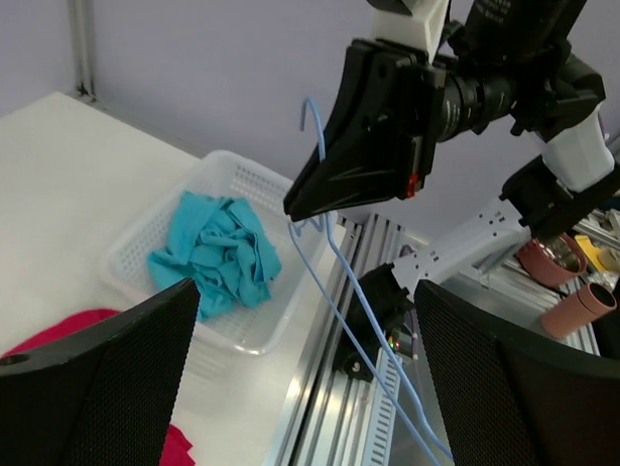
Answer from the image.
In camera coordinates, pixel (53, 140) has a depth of 30 in.
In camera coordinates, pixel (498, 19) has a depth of 10 in.
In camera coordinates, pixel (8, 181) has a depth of 26 in.
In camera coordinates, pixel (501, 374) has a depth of 3 in.
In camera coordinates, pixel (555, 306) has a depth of 34 in.
